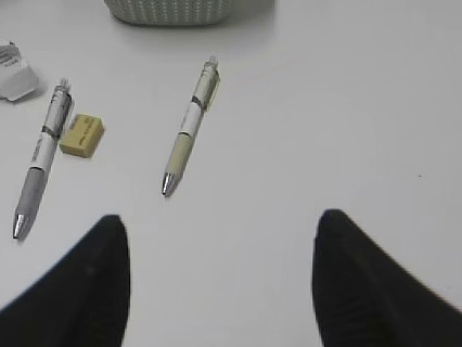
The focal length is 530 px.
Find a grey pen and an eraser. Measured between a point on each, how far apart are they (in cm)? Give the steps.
Grey pen: pixel (60, 106), depth ~ 42.3 cm
Eraser: pixel (79, 141), depth ~ 40.0 cm
Gap across the image ~ 3.5 cm
Depth gap = 42.3 - 40.0 = 2.3 cm
Distance = sqrt(gap across the image**2 + depth gap**2) = sqrt(3.5**2 + 2.3**2) = 4.2 cm
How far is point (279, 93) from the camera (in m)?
0.452
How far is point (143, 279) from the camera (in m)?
0.348
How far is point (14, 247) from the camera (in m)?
0.359
